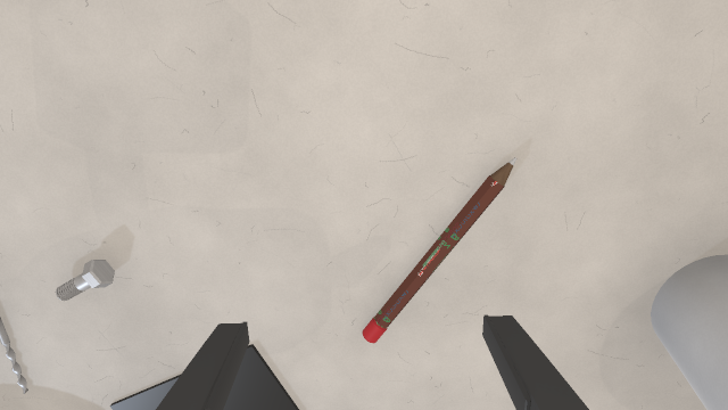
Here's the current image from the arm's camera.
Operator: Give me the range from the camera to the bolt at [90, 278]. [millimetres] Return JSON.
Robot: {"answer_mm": 200}
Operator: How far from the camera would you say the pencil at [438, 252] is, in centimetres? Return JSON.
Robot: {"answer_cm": 19.7}
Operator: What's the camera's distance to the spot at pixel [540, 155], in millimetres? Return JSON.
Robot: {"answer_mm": 190}
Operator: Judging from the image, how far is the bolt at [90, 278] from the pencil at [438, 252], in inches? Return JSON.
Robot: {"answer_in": 6.3}
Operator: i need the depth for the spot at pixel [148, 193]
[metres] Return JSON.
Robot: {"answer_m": 0.199}
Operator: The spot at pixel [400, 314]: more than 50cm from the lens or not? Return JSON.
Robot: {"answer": false}
